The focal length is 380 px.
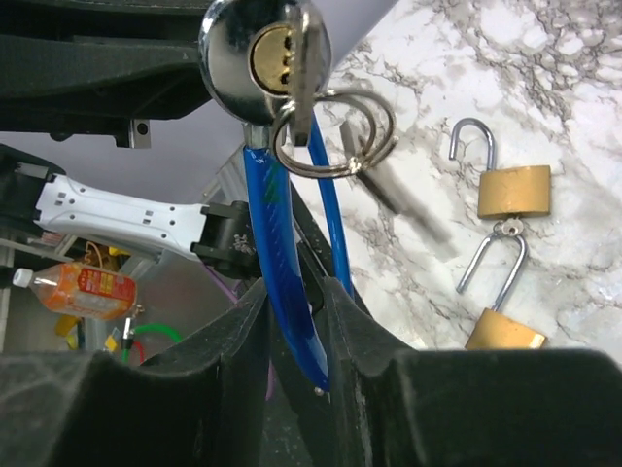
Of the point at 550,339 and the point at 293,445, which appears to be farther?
the point at 293,445

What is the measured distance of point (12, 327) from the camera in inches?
87.86

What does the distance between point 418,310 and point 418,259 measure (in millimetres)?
59

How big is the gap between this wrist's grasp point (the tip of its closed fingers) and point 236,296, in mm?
473

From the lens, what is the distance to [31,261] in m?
2.253

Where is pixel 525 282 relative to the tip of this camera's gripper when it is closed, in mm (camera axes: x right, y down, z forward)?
(209, 25, 215)

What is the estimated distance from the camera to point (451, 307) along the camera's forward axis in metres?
0.398

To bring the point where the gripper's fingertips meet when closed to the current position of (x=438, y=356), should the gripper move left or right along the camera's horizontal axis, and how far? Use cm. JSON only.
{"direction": "right", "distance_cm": 1.7}

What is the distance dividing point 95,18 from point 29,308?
2.902m

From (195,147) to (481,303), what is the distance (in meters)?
0.553

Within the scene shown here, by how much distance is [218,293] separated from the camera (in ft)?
2.075

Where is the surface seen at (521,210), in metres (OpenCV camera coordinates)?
(0.203, -0.024, 0.370)

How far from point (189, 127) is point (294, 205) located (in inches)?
9.83

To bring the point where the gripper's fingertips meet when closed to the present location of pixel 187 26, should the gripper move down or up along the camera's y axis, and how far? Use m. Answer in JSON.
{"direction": "up", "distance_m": 0.099}

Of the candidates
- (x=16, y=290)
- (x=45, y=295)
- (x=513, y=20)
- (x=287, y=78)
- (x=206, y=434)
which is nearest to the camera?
(x=206, y=434)

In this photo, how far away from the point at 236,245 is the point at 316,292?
13.0 cm

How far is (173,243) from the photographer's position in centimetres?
44.3

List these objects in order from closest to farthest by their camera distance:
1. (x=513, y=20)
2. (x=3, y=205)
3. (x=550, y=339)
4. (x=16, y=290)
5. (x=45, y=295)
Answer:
(x=550, y=339), (x=3, y=205), (x=513, y=20), (x=45, y=295), (x=16, y=290)

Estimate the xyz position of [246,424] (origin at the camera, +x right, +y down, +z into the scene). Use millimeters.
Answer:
(-16, 45, 90)

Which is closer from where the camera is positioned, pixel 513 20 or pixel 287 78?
pixel 287 78

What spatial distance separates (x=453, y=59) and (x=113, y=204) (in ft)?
1.541

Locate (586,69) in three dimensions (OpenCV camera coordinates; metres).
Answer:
(0.286, -0.174, 0.395)

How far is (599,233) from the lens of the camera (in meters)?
0.340

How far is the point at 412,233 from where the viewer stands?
0.455 metres

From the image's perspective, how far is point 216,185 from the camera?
750mm

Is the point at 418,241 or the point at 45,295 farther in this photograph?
the point at 45,295

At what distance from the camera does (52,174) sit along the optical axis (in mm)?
451
